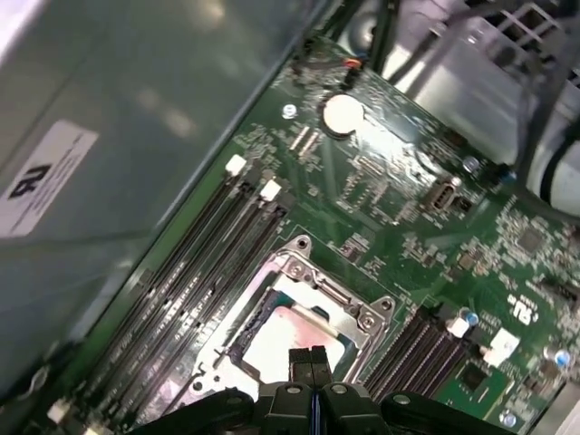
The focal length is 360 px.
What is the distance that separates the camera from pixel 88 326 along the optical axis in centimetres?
18.7

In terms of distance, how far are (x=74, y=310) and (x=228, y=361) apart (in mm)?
78

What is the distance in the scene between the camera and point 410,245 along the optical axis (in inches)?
7.56

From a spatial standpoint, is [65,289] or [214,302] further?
[214,302]

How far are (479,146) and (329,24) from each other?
11.1cm

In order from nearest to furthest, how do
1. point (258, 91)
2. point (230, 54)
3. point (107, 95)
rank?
point (107, 95), point (230, 54), point (258, 91)

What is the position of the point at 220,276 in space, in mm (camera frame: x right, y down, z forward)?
(-35, 29, 188)

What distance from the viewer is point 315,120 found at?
189mm

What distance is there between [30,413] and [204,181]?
15.3cm

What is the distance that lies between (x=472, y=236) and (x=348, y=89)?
103 millimetres

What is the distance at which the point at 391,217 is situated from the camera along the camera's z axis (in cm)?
19.1

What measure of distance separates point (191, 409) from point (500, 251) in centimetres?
17.5

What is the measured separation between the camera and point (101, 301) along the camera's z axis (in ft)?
0.608

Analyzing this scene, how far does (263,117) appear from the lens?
7.42 inches

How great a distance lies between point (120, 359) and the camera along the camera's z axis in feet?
0.615

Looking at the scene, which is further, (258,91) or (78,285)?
(258,91)

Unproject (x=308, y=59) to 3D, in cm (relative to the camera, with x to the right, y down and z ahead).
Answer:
(1.1, -8.5, 18.8)

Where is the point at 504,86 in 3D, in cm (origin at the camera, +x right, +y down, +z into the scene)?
(12.5, -7.8, 20.6)

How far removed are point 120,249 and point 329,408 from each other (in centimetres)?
10.9

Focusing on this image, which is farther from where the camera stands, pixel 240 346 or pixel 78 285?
pixel 240 346

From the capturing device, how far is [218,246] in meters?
0.187

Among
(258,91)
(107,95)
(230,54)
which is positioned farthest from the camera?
(258,91)

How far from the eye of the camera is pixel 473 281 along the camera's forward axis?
0.194 m
